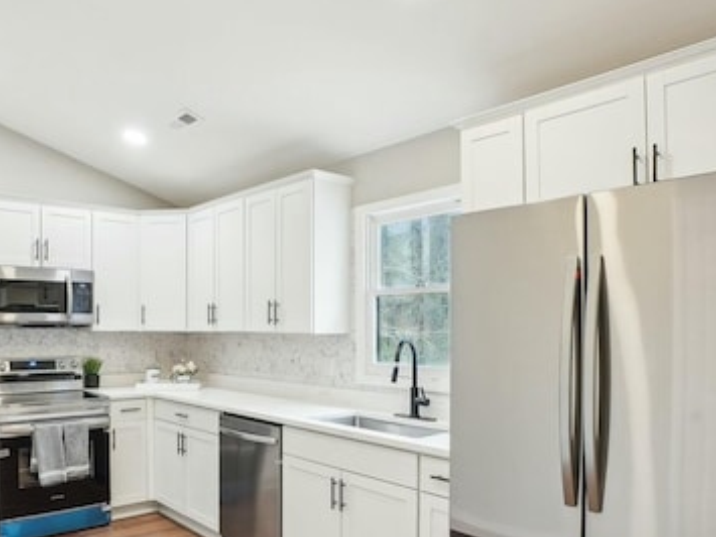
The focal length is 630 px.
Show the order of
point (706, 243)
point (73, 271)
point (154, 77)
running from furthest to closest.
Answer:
point (73, 271)
point (154, 77)
point (706, 243)

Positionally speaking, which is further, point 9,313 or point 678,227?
point 9,313

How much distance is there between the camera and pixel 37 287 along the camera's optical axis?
4.22 m

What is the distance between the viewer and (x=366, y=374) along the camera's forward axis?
392 centimetres

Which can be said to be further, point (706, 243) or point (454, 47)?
point (454, 47)

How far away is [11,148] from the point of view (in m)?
4.61

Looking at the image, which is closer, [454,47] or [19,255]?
[454,47]

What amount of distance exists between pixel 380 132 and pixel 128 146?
1976 millimetres

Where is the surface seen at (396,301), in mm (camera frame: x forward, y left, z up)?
(3904, -215, -211)

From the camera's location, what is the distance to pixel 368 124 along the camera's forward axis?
3.73 metres

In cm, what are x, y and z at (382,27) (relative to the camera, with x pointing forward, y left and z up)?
(290, -9, 104)

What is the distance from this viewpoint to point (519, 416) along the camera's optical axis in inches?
84.3

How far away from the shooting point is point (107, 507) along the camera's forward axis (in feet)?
13.5

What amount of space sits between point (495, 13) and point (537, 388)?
151cm

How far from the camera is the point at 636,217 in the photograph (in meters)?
1.98

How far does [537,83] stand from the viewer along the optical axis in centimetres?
305

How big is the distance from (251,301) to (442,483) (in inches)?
83.1

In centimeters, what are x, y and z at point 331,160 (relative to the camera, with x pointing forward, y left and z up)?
(426, 19, 70)

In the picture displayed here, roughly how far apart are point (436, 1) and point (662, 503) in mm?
1987

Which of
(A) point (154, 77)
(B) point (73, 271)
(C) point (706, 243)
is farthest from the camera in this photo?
(B) point (73, 271)

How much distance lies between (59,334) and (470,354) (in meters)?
3.70

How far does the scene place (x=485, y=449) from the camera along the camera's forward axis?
2.22 meters

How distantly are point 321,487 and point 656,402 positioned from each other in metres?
1.77
